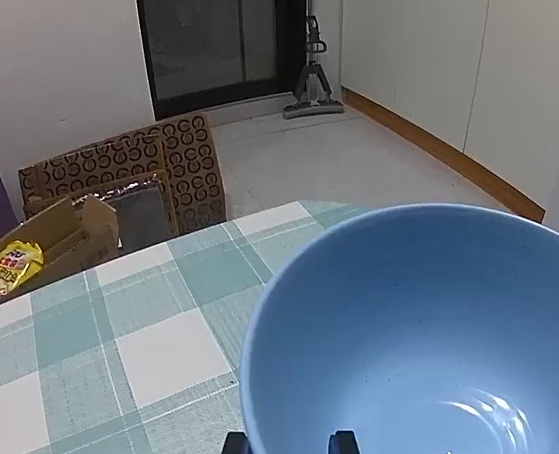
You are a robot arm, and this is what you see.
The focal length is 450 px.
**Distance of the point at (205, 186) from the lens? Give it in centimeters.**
114.0 centimeters

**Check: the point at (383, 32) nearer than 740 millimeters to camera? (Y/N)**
N

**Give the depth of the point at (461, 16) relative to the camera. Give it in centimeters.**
122.5 centimeters

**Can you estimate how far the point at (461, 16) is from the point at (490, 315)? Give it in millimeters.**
1349 millimeters

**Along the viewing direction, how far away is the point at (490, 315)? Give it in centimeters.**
19.5 centimeters

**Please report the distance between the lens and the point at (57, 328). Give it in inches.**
14.1 inches

